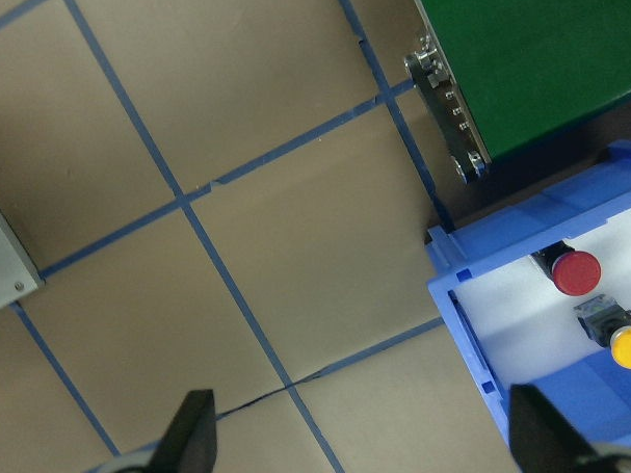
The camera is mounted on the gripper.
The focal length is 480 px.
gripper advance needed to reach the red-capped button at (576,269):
24 cm.
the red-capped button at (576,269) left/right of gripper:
Right.
